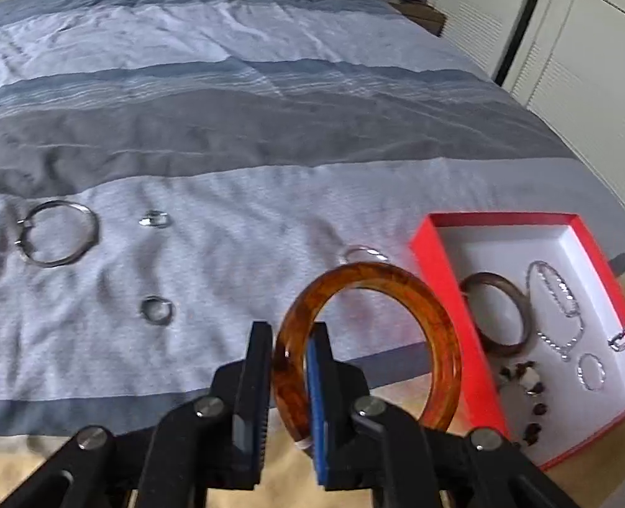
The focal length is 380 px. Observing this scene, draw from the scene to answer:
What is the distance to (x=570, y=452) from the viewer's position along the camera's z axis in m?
0.211

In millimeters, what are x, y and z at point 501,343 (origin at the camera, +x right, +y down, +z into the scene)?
(148, 71, 268)

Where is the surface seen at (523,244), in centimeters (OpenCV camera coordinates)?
(21.1, -0.7, 34.0)

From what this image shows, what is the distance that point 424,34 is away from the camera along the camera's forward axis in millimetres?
760

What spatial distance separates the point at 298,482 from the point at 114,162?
29.2cm

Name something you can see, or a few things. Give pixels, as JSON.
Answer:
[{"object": "small silver ring-like bracelet", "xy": [592, 371]}, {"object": "translucent amber tortoiseshell bangle", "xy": [367, 343]}, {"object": "dark brown bangle", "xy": [497, 315]}, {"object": "silver chain necklace", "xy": [565, 303]}, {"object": "twisted silver bracelet", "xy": [361, 254]}, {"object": "large thin silver hoop bangle", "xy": [56, 240]}]

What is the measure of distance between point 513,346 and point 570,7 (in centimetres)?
135.2

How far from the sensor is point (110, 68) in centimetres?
42.0

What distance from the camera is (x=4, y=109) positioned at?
0.323m

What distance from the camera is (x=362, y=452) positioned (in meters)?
0.070

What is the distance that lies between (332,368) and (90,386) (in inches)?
6.80

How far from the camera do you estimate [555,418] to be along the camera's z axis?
23.4 centimetres

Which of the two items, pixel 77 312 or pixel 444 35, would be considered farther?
pixel 444 35

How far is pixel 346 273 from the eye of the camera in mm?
134

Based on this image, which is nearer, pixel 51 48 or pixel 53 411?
pixel 53 411

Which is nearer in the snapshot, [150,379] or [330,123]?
[150,379]

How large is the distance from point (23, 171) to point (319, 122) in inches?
11.98

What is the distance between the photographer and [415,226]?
1.054 feet
